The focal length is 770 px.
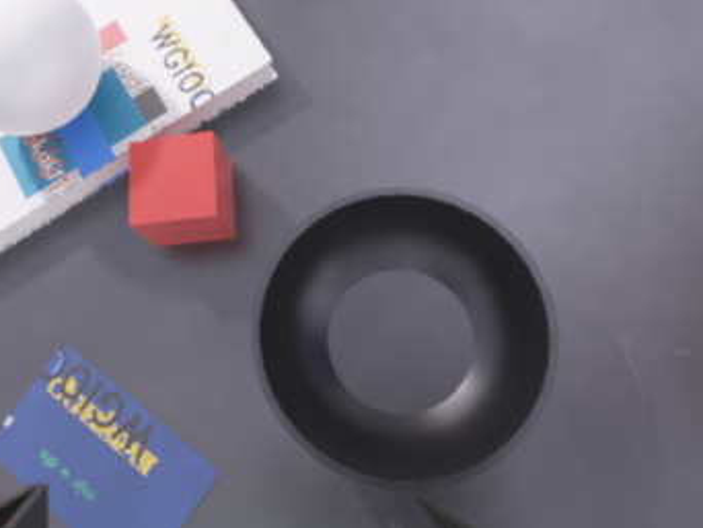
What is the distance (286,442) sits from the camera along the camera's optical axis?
0.306m

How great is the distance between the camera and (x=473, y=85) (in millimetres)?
333

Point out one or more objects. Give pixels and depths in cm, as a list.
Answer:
- ball (17, 52): 26.5 cm
- bowl (405, 337): 30.8 cm
- book (140, 93): 32.4 cm
- block (181, 190): 29.4 cm
- card (103, 465): 30.7 cm

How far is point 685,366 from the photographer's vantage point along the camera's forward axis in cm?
30.4

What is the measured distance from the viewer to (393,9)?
343mm

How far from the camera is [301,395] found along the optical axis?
292mm

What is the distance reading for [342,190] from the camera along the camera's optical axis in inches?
12.86

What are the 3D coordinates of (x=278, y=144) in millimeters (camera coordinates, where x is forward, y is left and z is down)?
(333, 32, -52)

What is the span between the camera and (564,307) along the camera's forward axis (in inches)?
12.24

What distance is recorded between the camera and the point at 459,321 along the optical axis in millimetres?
308
